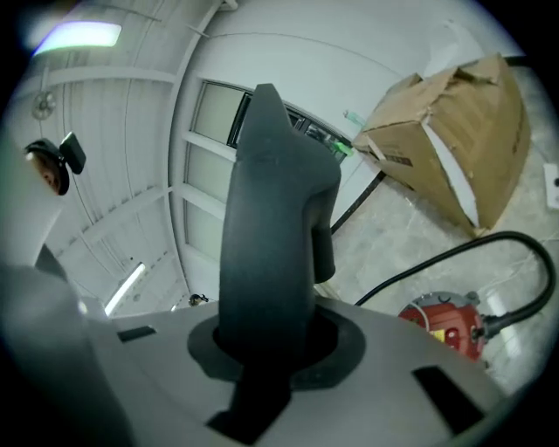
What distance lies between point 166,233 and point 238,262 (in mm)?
3495

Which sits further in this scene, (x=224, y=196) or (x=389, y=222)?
(x=224, y=196)

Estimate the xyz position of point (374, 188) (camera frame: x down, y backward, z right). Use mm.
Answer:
(-422, -1284, 1067)

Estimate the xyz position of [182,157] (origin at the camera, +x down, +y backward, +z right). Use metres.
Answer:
(-1.056, -1.639, -1.533)

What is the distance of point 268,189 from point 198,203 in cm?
238.3

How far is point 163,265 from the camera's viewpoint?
2.543m

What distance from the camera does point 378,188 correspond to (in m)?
1.226

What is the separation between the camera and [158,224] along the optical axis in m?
2.130

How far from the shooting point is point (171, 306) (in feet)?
11.171

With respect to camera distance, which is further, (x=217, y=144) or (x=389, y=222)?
(x=217, y=144)

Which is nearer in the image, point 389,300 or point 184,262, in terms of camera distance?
point 389,300

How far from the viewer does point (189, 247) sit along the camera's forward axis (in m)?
2.968

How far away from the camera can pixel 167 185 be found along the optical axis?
5.758 feet

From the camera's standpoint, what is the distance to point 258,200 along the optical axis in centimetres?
6.1

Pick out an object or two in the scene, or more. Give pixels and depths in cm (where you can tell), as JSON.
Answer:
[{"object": "nozzle", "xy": [266, 228], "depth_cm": 6.0}, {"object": "box", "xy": [454, 132]}]

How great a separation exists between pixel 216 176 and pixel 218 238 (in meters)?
1.297

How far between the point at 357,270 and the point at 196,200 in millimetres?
2420

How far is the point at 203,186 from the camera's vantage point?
1.946 meters
